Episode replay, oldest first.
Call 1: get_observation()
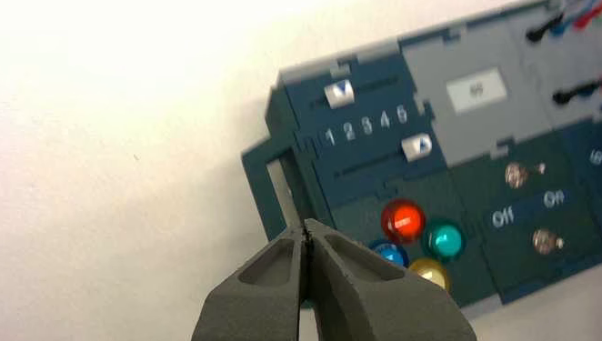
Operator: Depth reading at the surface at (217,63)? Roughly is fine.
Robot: 38 cm.
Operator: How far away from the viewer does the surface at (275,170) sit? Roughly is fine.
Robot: 37 cm.
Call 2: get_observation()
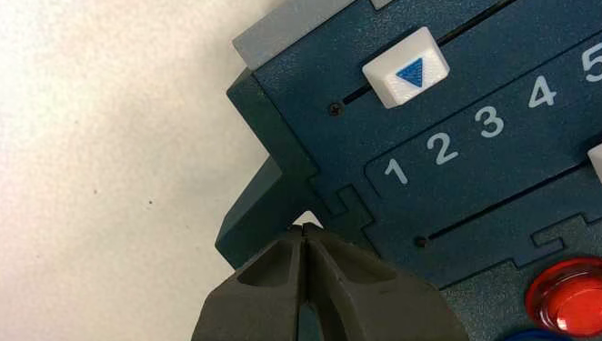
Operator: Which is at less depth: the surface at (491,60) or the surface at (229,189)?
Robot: The surface at (491,60).
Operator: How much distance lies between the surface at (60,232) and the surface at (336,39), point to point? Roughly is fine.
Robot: 21 cm.
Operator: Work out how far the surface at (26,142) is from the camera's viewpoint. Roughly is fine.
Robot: 21 cm.
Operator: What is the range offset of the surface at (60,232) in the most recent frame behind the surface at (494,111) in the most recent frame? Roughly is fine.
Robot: 11 cm.
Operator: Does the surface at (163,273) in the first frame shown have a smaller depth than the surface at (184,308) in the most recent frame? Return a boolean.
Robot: False
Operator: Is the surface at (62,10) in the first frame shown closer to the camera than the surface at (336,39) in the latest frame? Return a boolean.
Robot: False
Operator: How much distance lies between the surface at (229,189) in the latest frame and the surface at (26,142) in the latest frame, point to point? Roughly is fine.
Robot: 12 cm.
